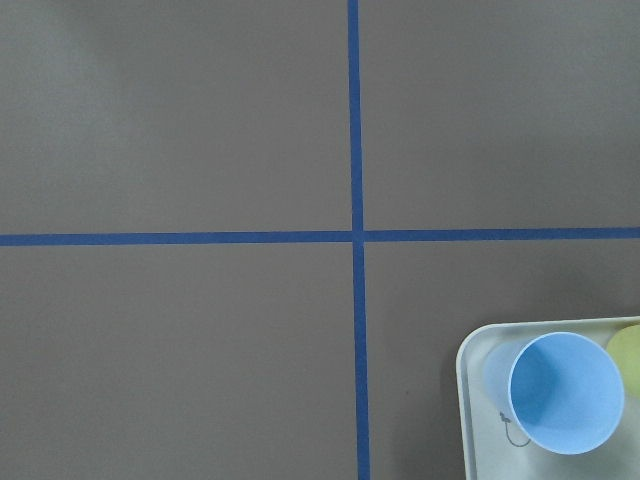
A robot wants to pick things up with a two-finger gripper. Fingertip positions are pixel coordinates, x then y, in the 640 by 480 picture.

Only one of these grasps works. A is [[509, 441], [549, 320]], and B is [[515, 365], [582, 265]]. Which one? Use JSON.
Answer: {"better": "A", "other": "slips"}

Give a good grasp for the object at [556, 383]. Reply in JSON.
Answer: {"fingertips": [[527, 447], [553, 325]]}

